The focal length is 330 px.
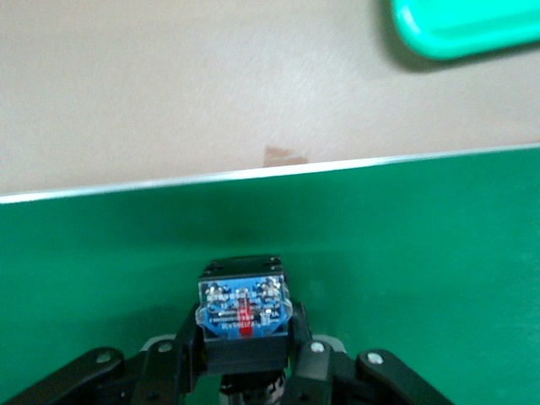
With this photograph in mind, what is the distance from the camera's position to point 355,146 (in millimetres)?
219

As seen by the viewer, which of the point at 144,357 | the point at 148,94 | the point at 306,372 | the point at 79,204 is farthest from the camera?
the point at 148,94

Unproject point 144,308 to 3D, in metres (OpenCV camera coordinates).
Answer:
(-0.064, 0.052, 0.162)

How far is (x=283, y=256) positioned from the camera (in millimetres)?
158

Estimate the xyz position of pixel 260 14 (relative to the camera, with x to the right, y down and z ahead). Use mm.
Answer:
(-7, -119, 204)

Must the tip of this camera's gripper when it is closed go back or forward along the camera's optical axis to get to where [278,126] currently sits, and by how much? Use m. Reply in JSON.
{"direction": "forward", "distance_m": 0.052}

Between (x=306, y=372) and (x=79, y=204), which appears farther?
(x=79, y=204)

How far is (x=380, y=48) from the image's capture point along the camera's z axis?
0.209 m

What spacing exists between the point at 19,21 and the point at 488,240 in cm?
29.7

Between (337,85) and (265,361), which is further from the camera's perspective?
(337,85)

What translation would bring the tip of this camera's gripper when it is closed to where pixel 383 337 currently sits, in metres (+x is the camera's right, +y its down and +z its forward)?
(0.068, 0.009, 0.003)

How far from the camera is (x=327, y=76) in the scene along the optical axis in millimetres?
211

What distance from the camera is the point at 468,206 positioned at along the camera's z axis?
0.155m

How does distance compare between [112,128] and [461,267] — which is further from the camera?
[112,128]

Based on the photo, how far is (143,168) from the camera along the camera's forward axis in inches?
8.61

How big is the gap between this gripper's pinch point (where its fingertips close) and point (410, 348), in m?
0.084

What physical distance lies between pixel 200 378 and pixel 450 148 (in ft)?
0.689

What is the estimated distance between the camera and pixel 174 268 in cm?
15.8

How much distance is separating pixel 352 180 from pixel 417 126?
9.8 centimetres

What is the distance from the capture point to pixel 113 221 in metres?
0.153

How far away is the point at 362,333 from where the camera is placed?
0.166 meters

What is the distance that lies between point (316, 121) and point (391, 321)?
0.423 feet

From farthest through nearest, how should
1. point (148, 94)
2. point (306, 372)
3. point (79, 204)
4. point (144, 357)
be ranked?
point (148, 94) > point (79, 204) > point (144, 357) > point (306, 372)

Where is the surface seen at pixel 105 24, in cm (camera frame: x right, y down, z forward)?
(-10.5, -11.3, 20.3)

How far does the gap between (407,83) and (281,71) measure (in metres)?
0.083

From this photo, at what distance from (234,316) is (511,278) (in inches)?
5.51

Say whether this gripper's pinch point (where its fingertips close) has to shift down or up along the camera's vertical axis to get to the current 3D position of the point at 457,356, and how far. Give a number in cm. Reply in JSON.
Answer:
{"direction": "down", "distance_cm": 2.0}
